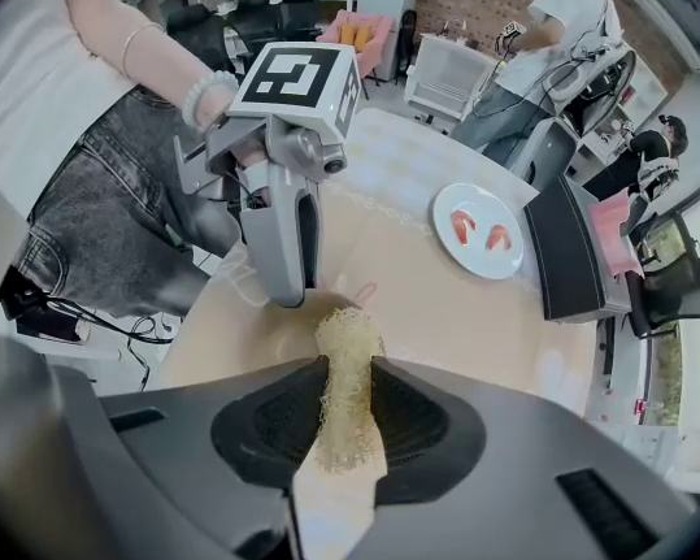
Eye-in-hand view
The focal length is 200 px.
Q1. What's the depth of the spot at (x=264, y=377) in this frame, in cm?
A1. 7.8 cm

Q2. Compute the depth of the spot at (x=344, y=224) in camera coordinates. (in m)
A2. 0.240 m

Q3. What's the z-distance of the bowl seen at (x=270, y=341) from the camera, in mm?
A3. 194 mm

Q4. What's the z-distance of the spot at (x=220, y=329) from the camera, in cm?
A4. 19.2 cm

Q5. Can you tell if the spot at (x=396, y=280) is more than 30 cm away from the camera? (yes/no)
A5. No

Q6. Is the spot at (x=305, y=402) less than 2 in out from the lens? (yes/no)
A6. No

